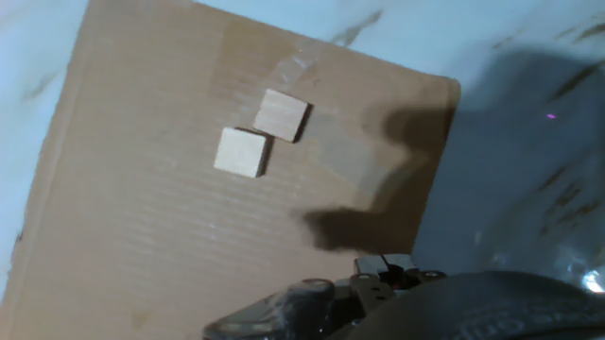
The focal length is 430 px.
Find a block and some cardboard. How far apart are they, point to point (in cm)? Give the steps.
Block: at (282, 110), depth ≈ 29.6 cm
Cardboard: at (164, 240), depth ≈ 32.6 cm
Difference in the image plane ≈ 13.1 cm
Depth difference = 32.6 − 29.6 = 3.0 cm
Distance = √(difference in the image plane² + depth difference²) = √(13.1² + 3.0²) = 13.4 cm
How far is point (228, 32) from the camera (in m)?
0.324
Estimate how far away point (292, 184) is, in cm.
32.5
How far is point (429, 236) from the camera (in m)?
0.330
